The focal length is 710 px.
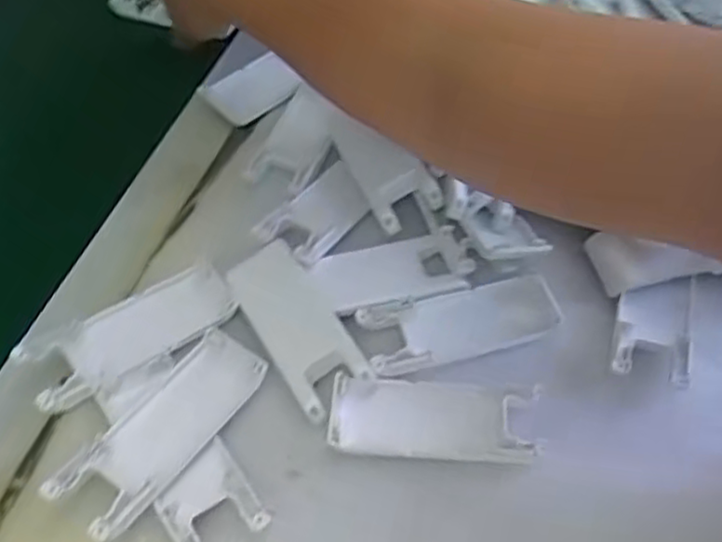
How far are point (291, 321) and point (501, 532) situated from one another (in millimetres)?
145

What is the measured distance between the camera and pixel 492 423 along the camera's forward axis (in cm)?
34.7

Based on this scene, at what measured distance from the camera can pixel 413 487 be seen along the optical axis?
33.4cm

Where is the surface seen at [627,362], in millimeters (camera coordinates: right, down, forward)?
(133, 46, 350)

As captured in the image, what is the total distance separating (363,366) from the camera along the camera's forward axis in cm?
35.2

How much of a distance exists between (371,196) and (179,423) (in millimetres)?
163

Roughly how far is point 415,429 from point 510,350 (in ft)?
0.225

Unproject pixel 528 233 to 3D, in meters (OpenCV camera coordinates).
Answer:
(0.093, -0.021, 0.394)

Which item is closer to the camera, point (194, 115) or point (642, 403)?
point (642, 403)

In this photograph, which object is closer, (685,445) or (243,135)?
(685,445)

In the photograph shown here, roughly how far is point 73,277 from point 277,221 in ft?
0.429

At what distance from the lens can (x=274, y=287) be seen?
1.251 ft

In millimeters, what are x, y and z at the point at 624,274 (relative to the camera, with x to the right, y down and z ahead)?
(145, 2, 385)

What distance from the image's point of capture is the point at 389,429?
13.56 inches

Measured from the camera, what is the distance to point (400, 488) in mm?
335

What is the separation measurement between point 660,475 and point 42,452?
0.289 metres

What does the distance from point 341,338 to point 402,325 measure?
36mm

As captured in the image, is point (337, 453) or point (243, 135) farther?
point (243, 135)

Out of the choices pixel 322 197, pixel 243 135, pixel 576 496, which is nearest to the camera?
pixel 576 496

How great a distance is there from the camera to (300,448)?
34.2 cm

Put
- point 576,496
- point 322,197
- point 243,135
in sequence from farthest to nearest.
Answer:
point 243,135 → point 322,197 → point 576,496

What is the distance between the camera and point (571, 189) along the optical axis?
1.048 feet

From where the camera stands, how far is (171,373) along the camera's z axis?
1.174 ft
